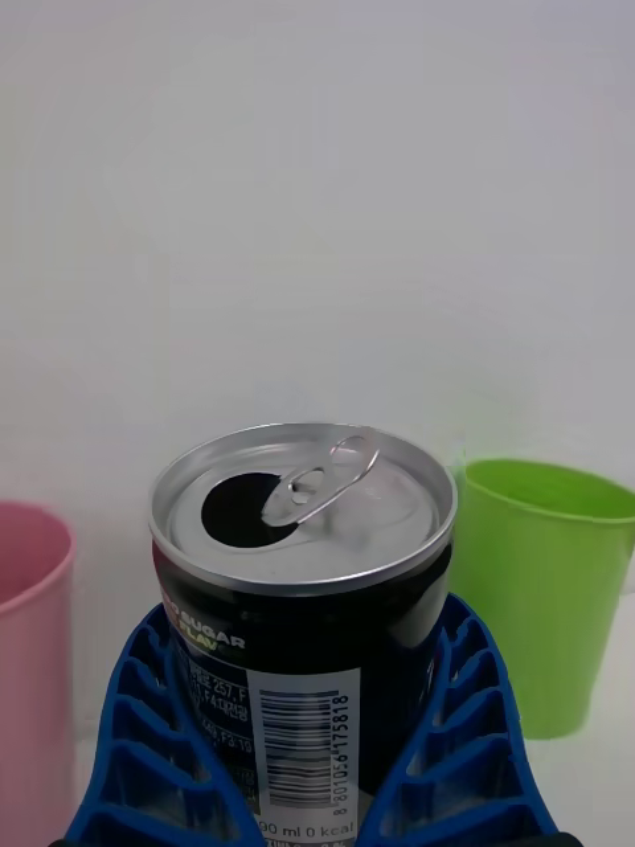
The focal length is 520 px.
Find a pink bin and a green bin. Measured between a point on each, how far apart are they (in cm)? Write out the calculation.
Pink bin: pixel (36, 557), depth ~ 34.6 cm
Green bin: pixel (549, 569), depth ~ 43.4 cm
Offset across the image ~ 38.5 cm
Depth offset = 43.4 - 34.6 = 8.8 cm
Total distance = sqrt(offset across the image**2 + depth offset**2) = sqrt(38.5**2 + 8.8**2) = 39.5 cm
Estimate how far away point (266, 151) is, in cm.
39.7
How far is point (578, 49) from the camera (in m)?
0.48
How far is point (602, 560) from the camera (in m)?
0.43
